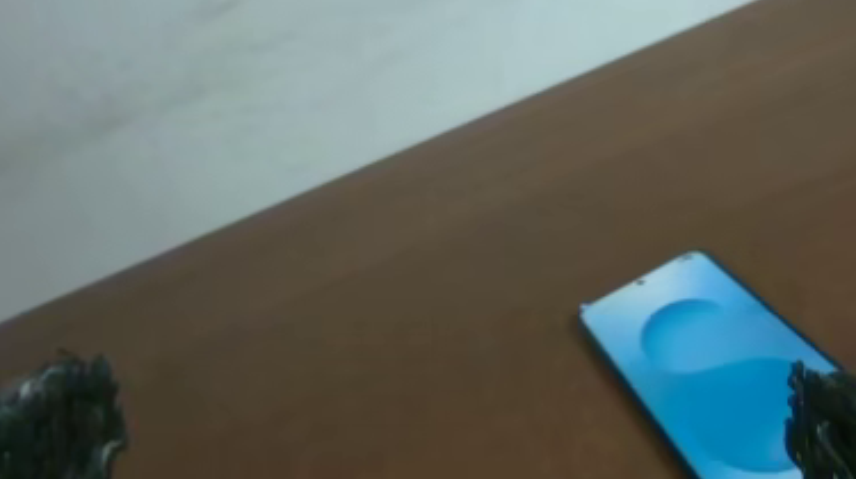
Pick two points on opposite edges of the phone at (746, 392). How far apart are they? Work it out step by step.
Actual size ~ 7.3 cm
Edge pixels: (676, 446), (811, 344)
Size in the image = sqrt((811 - 676)**2 + (446 - 344)**2) = 169 px
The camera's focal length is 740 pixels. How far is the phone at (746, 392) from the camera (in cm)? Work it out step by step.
Depth = focal length * actual size / size in the image = 740 * 7.3 / 169 = 32.0 cm
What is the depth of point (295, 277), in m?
0.525
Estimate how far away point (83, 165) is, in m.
0.588
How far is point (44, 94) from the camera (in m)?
0.561
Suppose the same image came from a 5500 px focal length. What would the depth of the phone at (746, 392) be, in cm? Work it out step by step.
Depth = focal length * actual size / size in the image = 5500 * 7.3 / 169 = 237.6 cm
